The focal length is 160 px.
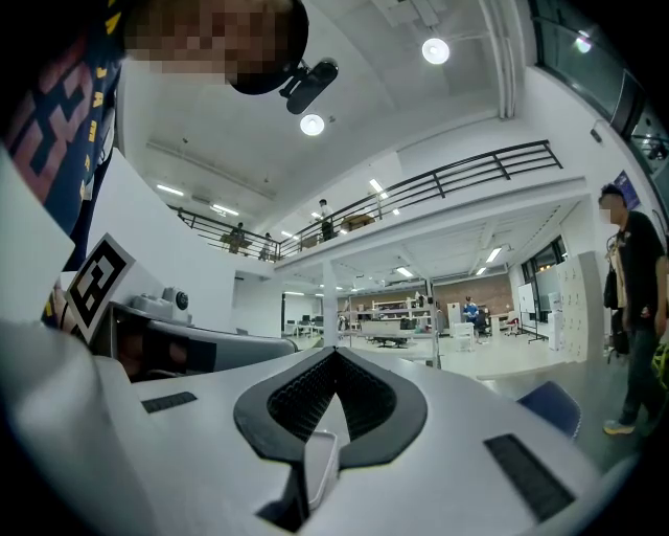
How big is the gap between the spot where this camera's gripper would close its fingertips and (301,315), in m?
7.74

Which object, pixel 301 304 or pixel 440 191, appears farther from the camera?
pixel 301 304

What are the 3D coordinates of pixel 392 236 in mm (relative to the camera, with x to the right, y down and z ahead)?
(1036, -650, 2740)

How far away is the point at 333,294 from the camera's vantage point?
3485mm

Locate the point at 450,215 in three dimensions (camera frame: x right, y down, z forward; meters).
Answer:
(1.843, -0.913, 2.139)

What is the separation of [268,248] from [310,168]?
314.3cm

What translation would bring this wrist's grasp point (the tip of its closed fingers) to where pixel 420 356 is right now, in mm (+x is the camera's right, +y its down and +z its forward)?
(1470, 1398, 2227)

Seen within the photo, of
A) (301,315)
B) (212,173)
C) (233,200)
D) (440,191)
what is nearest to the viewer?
(440,191)

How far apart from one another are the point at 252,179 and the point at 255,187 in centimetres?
41.7

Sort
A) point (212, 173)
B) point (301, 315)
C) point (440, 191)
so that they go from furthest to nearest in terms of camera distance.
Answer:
point (301, 315) → point (212, 173) → point (440, 191)

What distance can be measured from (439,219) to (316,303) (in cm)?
687.4

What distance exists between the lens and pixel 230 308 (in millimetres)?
2627

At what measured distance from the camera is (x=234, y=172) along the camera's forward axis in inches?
182.05

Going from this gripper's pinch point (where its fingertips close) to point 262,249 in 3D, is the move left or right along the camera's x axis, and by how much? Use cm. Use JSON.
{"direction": "left", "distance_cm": 249.7}

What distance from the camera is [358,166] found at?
3.86 meters

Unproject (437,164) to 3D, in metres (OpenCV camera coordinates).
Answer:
(2.182, -2.289, 2.653)

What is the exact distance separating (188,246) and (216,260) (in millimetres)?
573

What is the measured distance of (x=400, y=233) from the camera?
2.64 meters

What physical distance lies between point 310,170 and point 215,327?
5109 mm

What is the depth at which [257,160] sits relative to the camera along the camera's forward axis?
4407 millimetres

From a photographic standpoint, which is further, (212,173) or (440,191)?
(212,173)

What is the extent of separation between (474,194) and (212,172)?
24.141 ft

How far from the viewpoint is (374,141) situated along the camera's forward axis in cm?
338.9

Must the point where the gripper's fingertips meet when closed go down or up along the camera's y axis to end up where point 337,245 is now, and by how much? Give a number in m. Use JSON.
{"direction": "up", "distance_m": 0.644}

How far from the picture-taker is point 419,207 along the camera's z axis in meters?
2.40

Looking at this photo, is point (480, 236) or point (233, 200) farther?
point (233, 200)

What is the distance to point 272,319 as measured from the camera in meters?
5.89
